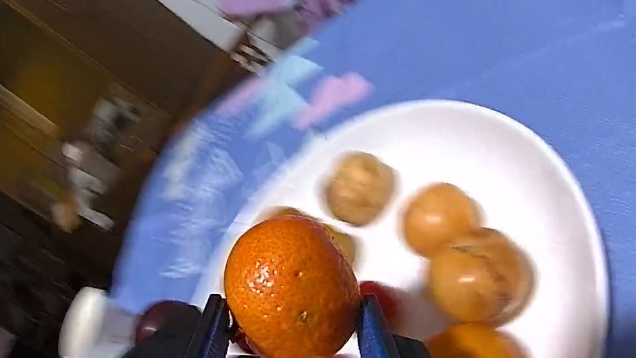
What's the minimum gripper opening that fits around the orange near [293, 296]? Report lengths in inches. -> 1.4 in
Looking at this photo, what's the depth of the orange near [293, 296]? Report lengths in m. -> 0.103 m
